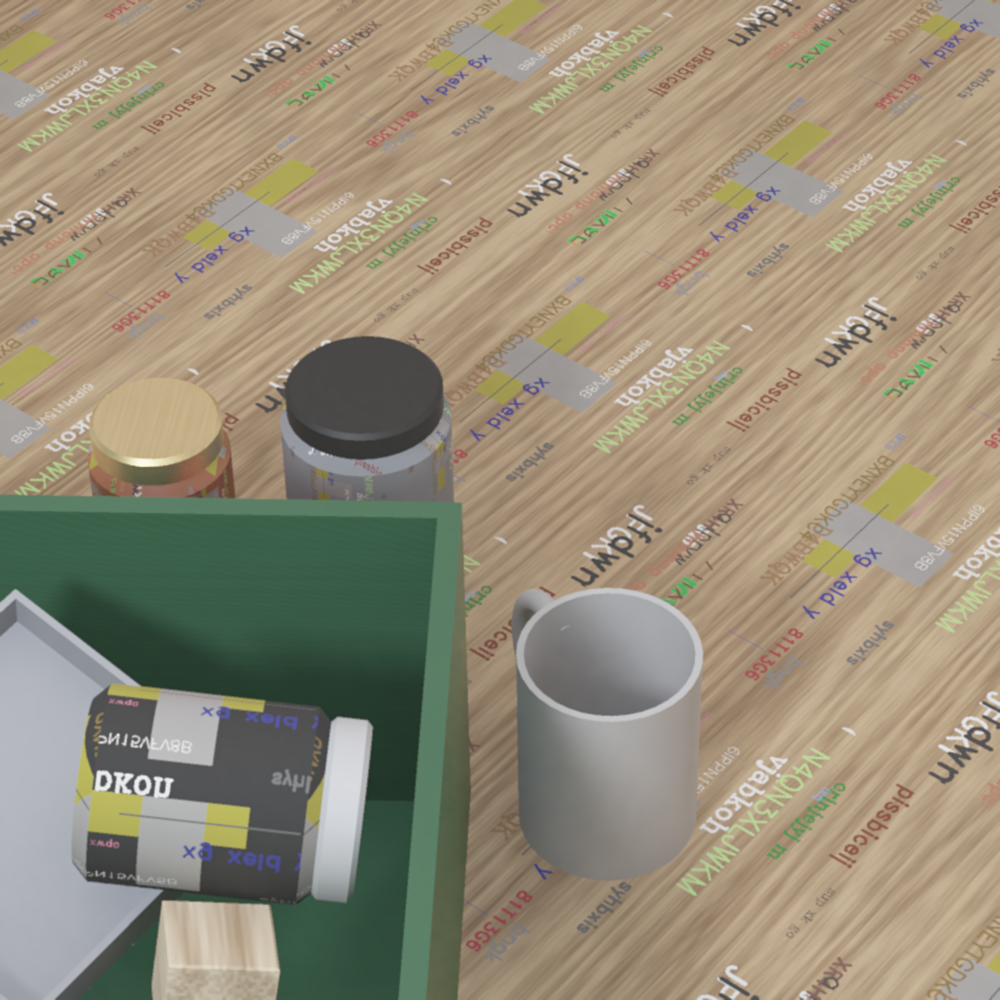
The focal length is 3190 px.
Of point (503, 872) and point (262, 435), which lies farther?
point (262, 435)

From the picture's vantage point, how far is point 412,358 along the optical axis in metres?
1.398

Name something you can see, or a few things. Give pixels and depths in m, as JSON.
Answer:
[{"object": "jar", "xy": [219, 796], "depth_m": 1.127}, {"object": "mug", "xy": [606, 766], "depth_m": 1.288}]

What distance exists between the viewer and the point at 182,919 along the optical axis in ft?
3.706

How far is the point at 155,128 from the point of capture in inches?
68.07

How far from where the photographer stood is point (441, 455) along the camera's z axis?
4.563ft

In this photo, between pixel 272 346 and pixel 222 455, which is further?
pixel 272 346

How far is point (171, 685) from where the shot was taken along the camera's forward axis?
4.340 ft

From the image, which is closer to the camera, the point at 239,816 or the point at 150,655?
the point at 239,816

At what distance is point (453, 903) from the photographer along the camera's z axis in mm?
1246

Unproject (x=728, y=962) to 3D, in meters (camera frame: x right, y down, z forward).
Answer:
(0.093, 0.189, 1.303)

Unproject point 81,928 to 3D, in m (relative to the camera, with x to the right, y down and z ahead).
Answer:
(-0.155, 0.158, 1.179)

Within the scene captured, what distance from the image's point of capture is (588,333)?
1.597 meters

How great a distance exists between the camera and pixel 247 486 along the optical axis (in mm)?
1518

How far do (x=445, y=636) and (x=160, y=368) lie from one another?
0.423m

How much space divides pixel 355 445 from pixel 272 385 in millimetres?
216

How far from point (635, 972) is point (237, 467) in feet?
1.174

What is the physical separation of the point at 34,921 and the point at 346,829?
133 millimetres
